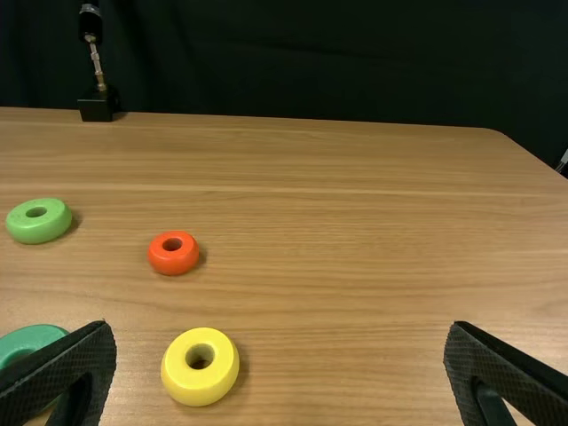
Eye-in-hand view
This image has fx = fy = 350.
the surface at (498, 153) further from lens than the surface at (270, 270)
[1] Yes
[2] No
[1]
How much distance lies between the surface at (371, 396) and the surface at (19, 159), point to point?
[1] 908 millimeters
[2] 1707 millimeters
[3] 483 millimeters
[3]
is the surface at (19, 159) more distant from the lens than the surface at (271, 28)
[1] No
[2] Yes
[1]
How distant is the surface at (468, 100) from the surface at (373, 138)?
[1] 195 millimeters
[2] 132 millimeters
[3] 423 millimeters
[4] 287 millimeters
[4]
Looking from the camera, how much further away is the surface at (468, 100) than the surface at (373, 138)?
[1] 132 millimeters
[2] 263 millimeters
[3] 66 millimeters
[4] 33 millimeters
[1]
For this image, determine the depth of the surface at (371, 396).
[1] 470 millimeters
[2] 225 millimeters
[2]
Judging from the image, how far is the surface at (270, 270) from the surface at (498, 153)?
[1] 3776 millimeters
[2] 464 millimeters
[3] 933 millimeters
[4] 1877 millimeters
[2]
